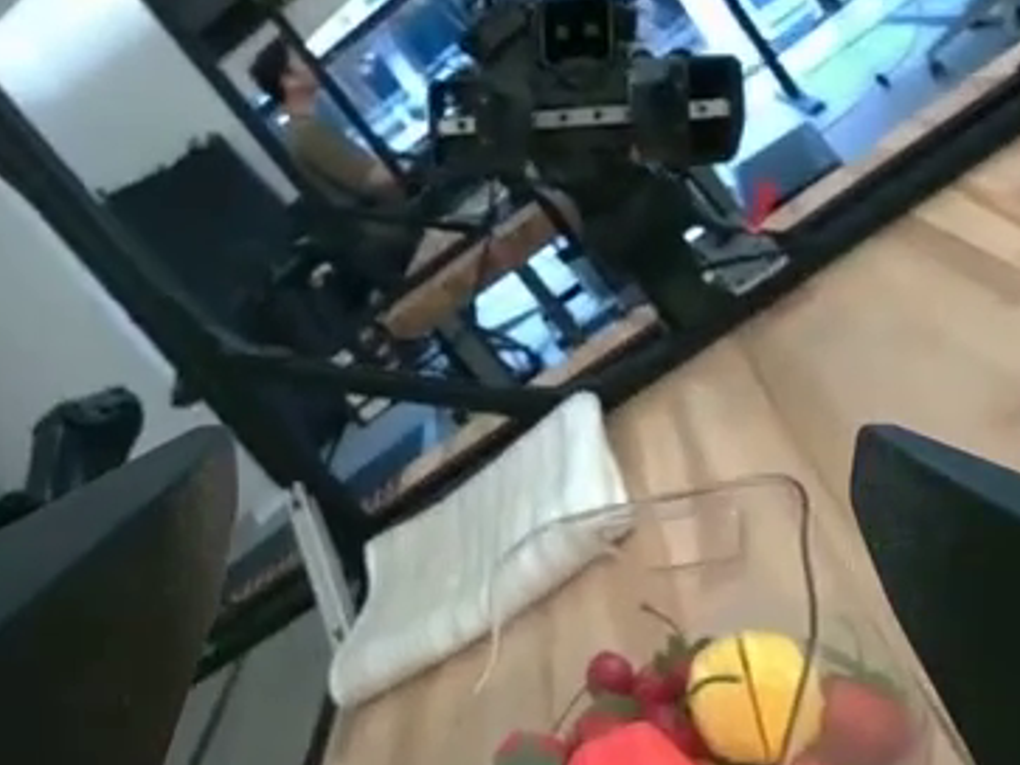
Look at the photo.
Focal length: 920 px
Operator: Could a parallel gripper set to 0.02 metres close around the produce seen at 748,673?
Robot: no
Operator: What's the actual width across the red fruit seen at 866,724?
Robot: approximately 0.035 metres
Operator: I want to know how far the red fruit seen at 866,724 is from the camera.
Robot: approximately 0.335 metres
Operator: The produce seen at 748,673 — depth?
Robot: approximately 0.332 metres
